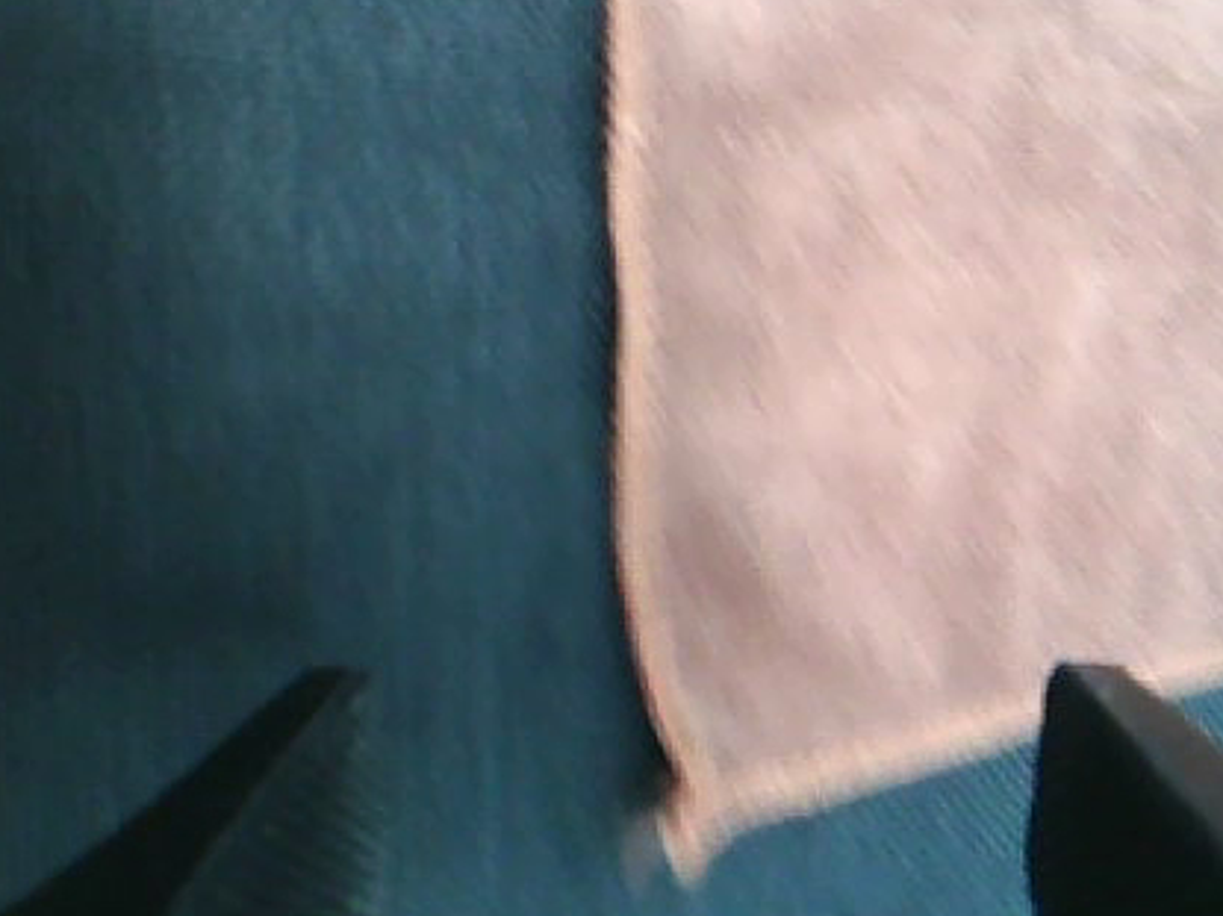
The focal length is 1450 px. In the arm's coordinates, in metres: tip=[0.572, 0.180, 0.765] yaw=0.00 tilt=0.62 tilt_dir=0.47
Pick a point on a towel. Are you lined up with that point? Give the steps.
Towel: pixel (1097, 189)
Going straight down, the gripper lands at: (487, 648)
Offset right in the picture: about 0.099 m
Offset up in the picture: about 0.052 m
Picture right, in the arm's axes = (cos(yaw), sin(yaw)) = (cos(0.00), sin(0.00)) = (1.000, 0.000)
Picture up, in the arm's axes = (-sin(yaw), cos(yaw)) = (0.000, 1.000)
Move = offset right * picture right + offset up * picture up = 0.099 * (1.000, 0.000) + 0.052 * (0.000, 1.000) = (0.099, 0.052) m
Target = tip + move = (0.572, 0.180) + (0.099, 0.052) = (0.671, 0.232) m
Distance to move = sqrt(0.099^2 + 0.052^2) = 0.112 m
Lined up (within 0.02 m)? 0.112 >= 0.02, so no
